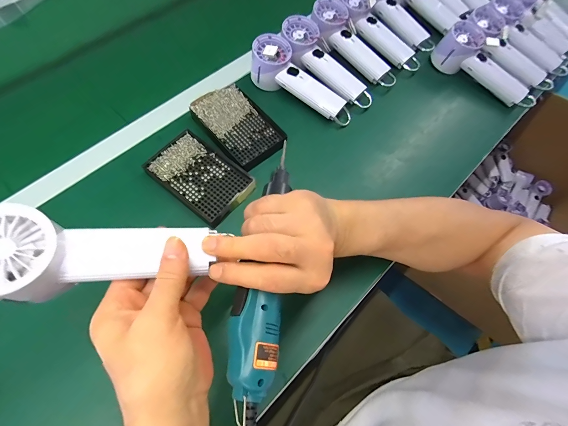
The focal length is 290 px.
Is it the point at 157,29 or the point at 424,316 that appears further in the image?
the point at 424,316

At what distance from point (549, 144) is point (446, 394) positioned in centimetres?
122.0

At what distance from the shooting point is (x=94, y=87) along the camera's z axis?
0.923 m

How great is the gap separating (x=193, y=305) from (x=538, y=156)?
1.438 metres

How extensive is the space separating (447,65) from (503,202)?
890 mm

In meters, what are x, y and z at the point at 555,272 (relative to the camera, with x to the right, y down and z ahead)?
(0.255, 0.056, 0.271)

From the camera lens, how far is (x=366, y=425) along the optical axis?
36.7cm

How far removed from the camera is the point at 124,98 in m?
1.012

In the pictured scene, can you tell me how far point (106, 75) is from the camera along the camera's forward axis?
933 mm

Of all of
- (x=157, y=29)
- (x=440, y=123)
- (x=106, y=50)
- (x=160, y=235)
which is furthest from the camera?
(x=157, y=29)

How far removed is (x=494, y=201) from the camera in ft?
3.898

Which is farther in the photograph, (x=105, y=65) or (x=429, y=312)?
(x=429, y=312)

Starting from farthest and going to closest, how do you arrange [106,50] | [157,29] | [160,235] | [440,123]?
1. [157,29]
2. [106,50]
3. [440,123]
4. [160,235]

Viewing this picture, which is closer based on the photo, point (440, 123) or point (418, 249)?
point (418, 249)

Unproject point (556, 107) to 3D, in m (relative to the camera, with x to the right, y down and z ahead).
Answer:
(0.915, -0.352, 0.972)

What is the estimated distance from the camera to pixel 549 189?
1.228 metres

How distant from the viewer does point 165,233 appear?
0.245 m

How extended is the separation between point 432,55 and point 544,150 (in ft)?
3.001

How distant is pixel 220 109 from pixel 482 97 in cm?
47.7

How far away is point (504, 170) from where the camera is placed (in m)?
1.234

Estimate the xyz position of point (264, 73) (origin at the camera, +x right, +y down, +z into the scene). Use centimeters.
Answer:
(-3.3, -23.0, 47.8)

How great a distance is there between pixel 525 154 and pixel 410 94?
3.246 feet

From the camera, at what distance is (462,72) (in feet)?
1.773
